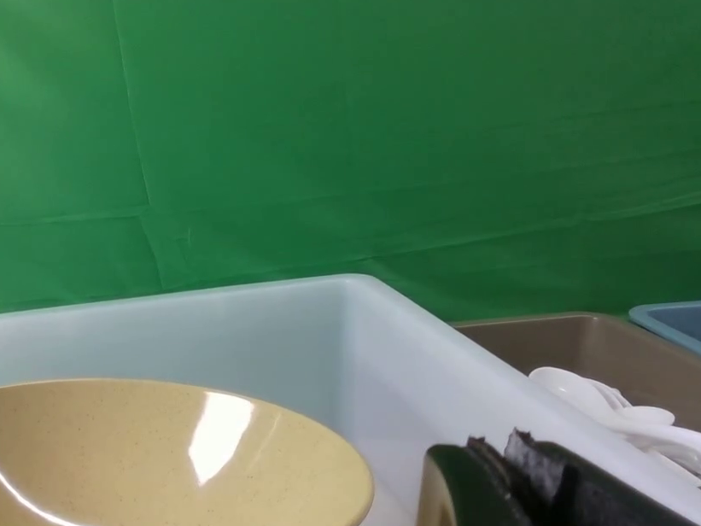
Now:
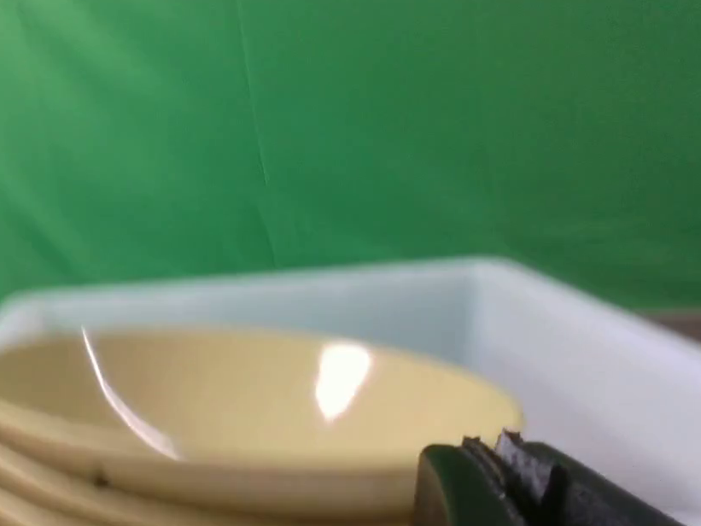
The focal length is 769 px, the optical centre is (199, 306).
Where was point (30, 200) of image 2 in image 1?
out of view
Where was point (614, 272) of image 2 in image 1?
[472, 280]
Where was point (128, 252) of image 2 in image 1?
[12, 268]
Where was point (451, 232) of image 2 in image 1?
[325, 245]
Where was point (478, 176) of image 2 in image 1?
[349, 192]
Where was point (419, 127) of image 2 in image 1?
[294, 146]
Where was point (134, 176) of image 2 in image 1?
[15, 192]
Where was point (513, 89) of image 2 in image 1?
[380, 110]
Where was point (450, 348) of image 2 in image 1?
[324, 359]
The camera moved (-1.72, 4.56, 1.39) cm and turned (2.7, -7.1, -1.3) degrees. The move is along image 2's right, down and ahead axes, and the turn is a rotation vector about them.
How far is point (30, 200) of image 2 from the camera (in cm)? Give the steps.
Same point in image 1: out of view, so can't triangulate
Depth ≈ 69.5 cm
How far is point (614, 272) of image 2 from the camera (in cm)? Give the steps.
Same point in image 1: (472, 280)
Lens distortion: small
With the camera's turn undone = (472, 280) rotated by (-2.7, 7.1, 1.3) degrees = (585, 324)
Shift in y = 324 − 272 = 52 px
Pixels from centre = 324 − 306 = 18 px
Depth = (focal length × move down − pixels from centre × move ahead) ÷ shift = (769 × 4.56 − 18 × 1.39) ÷ 52 = (3506.64 − 25.02) ÷ 52 = 3481.62 ÷ 52 = 67.0 cm
